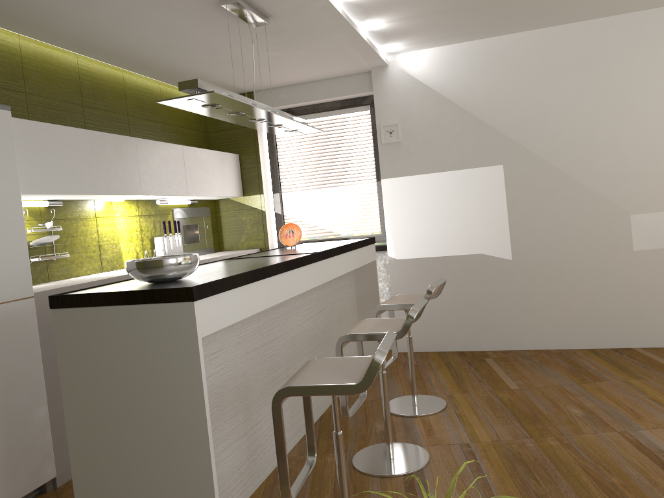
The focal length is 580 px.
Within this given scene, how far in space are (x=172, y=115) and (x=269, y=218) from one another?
4.53ft

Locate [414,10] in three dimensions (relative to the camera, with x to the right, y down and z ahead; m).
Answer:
(0.59, -1.71, 4.11)

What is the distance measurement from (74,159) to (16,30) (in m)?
0.84

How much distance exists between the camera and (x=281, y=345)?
3362mm

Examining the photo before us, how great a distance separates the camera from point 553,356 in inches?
190

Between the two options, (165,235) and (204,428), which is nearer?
(204,428)

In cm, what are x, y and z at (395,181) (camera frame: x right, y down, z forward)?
(59, -62, 533)

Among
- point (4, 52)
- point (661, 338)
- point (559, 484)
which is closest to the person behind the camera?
point (559, 484)

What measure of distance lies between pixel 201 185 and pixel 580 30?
3.47m

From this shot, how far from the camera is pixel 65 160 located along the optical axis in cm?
358

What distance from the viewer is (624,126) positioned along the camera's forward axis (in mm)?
4731

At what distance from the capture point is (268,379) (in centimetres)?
316

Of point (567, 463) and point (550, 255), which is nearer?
point (567, 463)

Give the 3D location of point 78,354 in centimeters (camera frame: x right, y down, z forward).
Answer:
(-101, 42, 228)

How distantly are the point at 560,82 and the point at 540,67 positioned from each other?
8.5 inches

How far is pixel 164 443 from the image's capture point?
7.21 feet

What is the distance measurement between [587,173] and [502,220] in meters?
0.79

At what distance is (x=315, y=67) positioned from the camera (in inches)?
200

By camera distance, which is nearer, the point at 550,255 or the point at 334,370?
the point at 334,370

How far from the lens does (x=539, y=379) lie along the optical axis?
424cm

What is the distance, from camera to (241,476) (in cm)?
278

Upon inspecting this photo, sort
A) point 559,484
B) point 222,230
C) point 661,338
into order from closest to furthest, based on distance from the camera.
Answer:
point 559,484
point 661,338
point 222,230

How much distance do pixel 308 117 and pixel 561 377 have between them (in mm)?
3377
